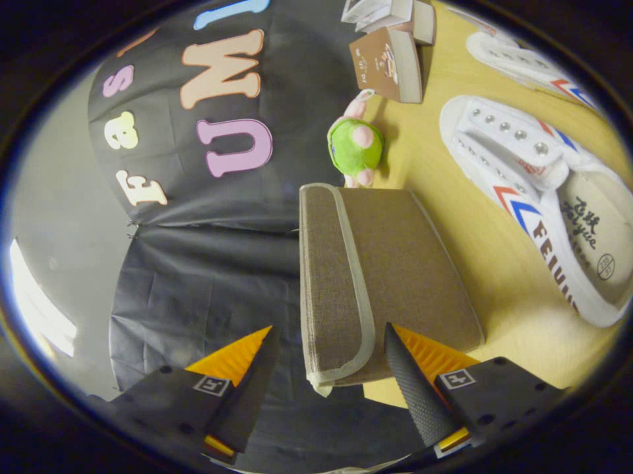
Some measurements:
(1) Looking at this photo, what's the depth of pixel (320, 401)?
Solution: Approximately 22.2in
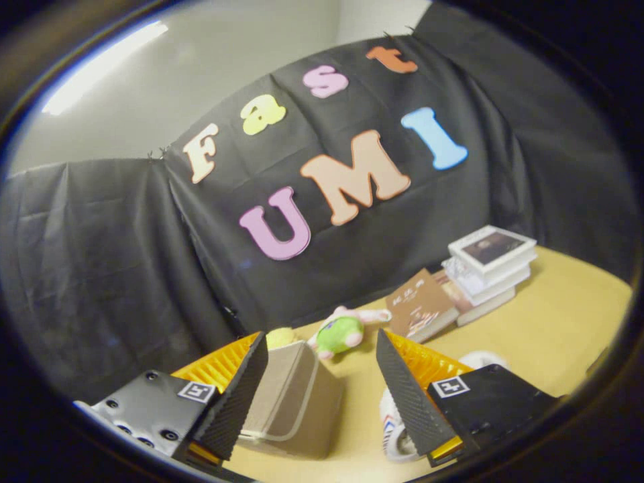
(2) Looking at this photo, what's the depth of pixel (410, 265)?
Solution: Approximately 34.8in
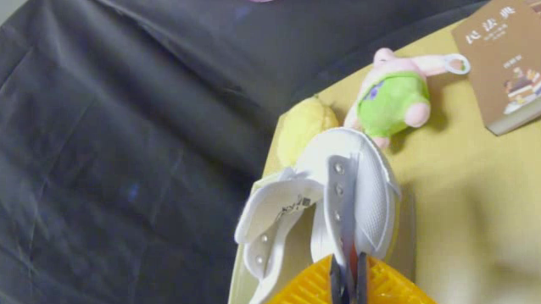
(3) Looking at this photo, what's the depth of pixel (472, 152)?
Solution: Approximately 12.6in
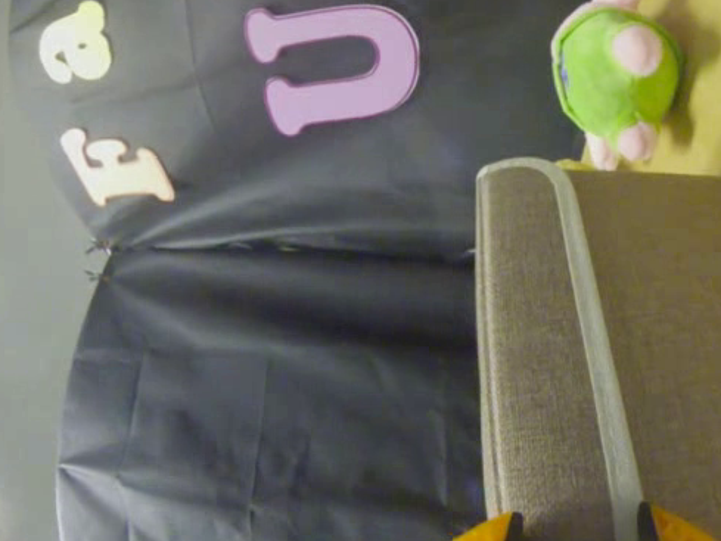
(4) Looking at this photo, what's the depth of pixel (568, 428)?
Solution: Approximately 5.7in
